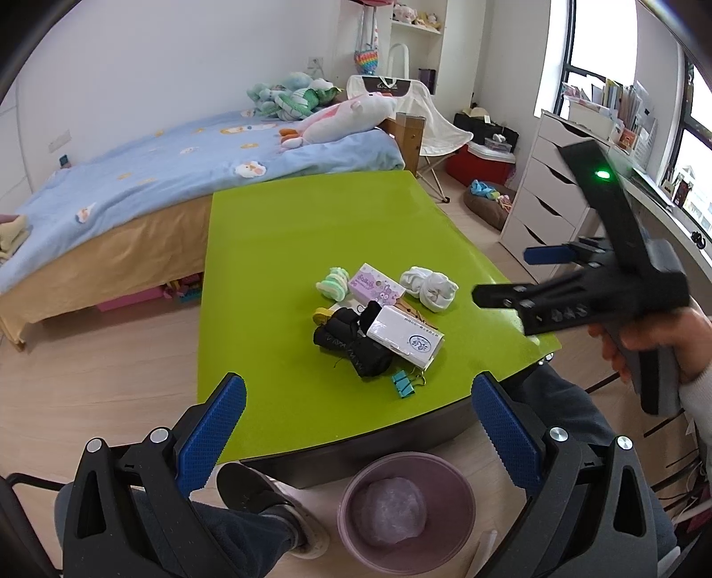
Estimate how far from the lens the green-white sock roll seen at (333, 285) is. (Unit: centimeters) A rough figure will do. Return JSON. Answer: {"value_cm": 32}
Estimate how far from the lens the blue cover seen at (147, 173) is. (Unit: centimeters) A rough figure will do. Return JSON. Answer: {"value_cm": 65}
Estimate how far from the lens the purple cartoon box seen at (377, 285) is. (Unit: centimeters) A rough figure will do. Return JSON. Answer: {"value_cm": 32}
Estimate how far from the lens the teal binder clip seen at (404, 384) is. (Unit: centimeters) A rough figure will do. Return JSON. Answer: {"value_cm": 26}
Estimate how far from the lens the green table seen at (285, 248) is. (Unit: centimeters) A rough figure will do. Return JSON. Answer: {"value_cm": 41}
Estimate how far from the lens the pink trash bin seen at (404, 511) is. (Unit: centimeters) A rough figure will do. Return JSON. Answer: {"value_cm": 44}
